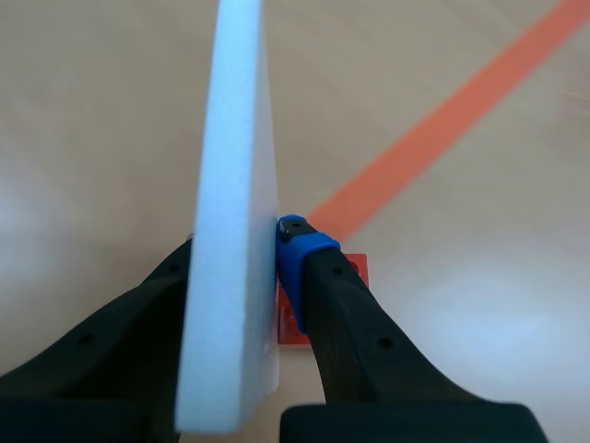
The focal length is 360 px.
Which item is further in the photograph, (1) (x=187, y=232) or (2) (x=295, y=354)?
(1) (x=187, y=232)

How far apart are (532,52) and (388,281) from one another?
0.166 metres

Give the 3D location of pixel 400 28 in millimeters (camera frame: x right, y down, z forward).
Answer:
(60, -115, 214)

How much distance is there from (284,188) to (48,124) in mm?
132

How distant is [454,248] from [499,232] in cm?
2.4

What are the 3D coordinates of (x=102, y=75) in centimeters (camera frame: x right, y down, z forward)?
(-11.2, -8.1, 20.1)

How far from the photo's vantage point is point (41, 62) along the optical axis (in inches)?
8.07

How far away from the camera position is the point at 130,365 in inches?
2.72

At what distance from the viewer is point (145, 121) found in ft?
0.618

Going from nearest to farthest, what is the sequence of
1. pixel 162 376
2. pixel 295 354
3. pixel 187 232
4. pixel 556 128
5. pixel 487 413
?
1. pixel 487 413
2. pixel 162 376
3. pixel 295 354
4. pixel 187 232
5. pixel 556 128

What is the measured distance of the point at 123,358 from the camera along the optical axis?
6.6 centimetres

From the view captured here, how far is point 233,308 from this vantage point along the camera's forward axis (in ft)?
0.199

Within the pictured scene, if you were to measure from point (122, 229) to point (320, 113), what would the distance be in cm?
11.4

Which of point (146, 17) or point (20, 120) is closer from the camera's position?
point (20, 120)

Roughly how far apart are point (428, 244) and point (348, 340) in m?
0.108

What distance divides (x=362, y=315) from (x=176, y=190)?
0.418ft

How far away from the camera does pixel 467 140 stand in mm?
184

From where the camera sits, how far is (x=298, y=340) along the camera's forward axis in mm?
141

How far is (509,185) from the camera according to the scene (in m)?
0.175

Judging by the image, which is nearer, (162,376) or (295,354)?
(162,376)

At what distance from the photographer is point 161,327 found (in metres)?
0.082

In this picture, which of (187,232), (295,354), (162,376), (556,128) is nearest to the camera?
(162,376)

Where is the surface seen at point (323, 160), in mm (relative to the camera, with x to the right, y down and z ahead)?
(11, -29, 180)
